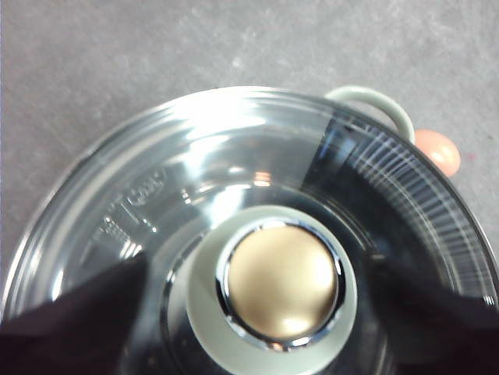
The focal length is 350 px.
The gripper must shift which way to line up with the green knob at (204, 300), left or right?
I'd say left.

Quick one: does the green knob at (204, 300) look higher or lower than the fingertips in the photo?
The green knob at (204, 300) is lower in the photo.

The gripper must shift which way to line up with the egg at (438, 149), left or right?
I'd say right.

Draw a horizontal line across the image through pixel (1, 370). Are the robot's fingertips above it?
Yes.

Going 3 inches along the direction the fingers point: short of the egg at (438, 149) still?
yes

